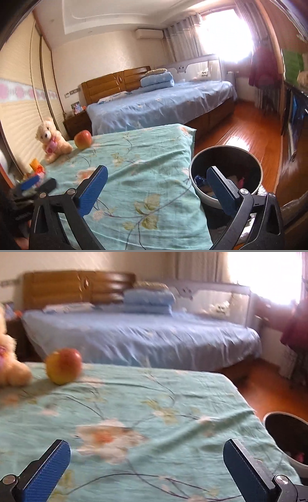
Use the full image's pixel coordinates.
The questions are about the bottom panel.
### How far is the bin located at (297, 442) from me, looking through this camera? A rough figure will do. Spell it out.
thirty-eight centimetres

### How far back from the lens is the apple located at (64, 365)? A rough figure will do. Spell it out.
thirty-nine centimetres

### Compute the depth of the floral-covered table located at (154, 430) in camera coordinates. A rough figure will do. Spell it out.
thirty centimetres

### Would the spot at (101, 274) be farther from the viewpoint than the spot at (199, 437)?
yep

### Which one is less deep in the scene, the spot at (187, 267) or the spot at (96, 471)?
the spot at (96, 471)

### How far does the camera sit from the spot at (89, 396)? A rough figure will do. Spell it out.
thirty-eight centimetres

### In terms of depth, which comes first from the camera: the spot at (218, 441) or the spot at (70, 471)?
the spot at (70, 471)

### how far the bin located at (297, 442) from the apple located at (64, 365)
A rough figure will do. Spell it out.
sixty-three centimetres

